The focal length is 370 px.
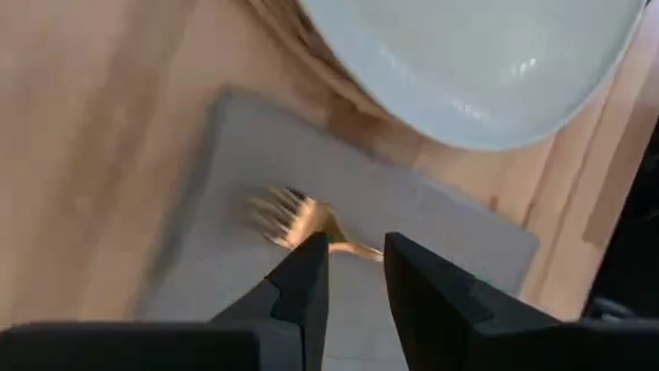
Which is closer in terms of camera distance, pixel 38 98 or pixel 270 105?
pixel 38 98

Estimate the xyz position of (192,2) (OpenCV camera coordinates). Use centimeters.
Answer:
(-5.1, -6.8, 13.8)

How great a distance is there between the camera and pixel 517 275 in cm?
26.8

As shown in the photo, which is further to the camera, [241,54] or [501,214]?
[501,214]

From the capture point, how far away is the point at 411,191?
0.669 ft

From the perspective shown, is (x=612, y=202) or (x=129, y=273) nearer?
(x=129, y=273)

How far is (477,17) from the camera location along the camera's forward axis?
0.19 meters

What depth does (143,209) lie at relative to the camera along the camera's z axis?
14.3 cm

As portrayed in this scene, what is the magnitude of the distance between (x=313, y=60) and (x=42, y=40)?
0.309 feet

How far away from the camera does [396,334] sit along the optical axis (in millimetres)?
212

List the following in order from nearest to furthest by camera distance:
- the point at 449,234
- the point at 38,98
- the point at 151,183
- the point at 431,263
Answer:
1. the point at 431,263
2. the point at 38,98
3. the point at 151,183
4. the point at 449,234

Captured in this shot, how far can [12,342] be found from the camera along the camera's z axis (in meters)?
0.03

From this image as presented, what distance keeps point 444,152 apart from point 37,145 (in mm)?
178

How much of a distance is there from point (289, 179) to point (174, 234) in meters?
0.05

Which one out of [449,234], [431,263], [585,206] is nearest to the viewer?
[431,263]

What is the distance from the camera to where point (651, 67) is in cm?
29.8

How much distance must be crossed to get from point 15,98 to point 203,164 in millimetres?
62

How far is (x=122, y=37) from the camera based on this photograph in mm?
129

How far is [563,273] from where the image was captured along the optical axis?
0.30 metres

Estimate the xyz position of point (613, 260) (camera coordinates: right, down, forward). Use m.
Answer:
(0.254, 0.067, 0.331)

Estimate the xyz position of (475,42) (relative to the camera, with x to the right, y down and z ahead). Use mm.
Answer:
(75, -73, 191)

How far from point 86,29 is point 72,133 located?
3.5 cm

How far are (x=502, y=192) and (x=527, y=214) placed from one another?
0.114 feet
